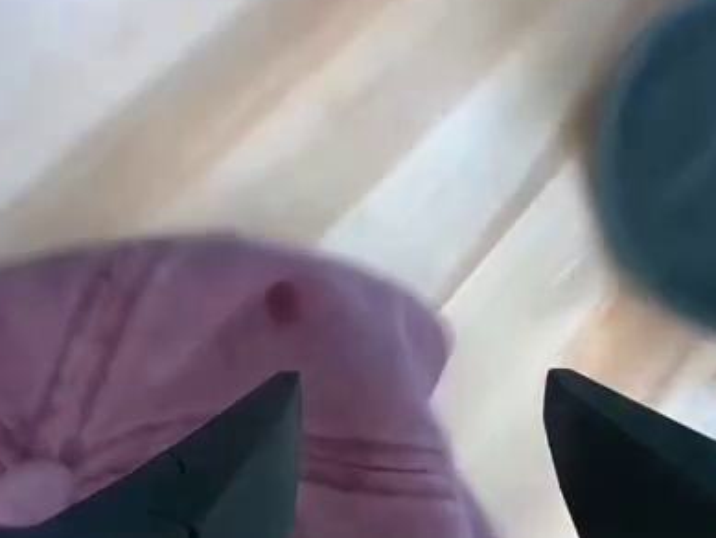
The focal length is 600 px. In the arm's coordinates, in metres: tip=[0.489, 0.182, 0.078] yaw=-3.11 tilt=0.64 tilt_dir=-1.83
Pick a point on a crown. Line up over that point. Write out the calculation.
Crown: pixel (34, 424)
Spot straight below the gripper: (356, 428)
Offset right in the picture ≈ -0.094 m
Offset up in the picture ≈ 0.000 m
Picture right, in the arm's axes = (cos(yaw), sin(yaw)) = (cos(-3.11), sin(-3.11)) = (-1.000, -0.032)
Picture up, in the arm's axes = (-sin(yaw), cos(yaw)) = (0.032, -1.000)
Move = offset right × picture right + offset up × picture up = -0.094 × (-1.000, -0.032) + 0.000 × (0.032, -1.000) = (0.094, 0.003) m
New position = tip + move = (0.489, 0.182) + (0.094, 0.003) = (0.583, 0.185) m
Distance to move = √(0.094² + 0.003²) = 0.094 m
Lined up to begin with (within 0.02 m)? 0.094 ≥ 0.02, so no
